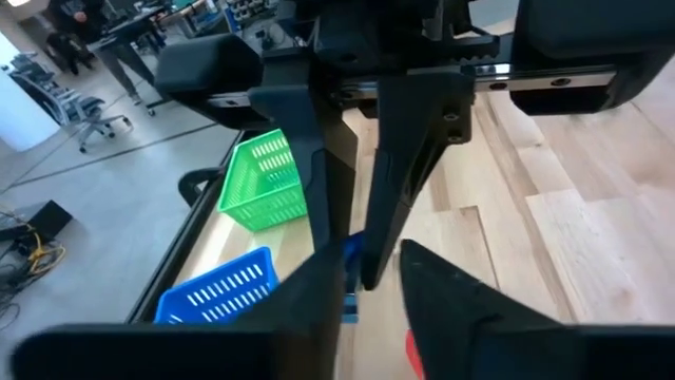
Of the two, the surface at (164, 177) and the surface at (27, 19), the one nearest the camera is the surface at (164, 177).
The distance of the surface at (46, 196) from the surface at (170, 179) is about 1.63 m.
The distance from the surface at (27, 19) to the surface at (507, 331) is 5.45 m.
